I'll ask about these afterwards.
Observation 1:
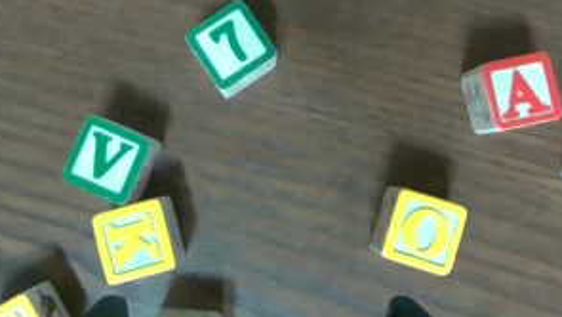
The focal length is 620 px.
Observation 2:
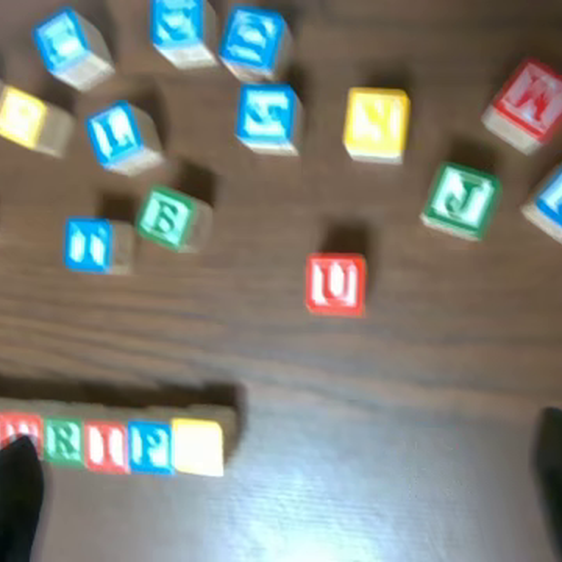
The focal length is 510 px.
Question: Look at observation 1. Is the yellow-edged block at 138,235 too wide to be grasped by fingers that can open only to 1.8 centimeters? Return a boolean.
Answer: true

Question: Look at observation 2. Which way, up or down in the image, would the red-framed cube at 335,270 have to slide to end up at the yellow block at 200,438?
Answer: down

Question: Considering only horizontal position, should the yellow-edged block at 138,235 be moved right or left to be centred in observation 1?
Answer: right

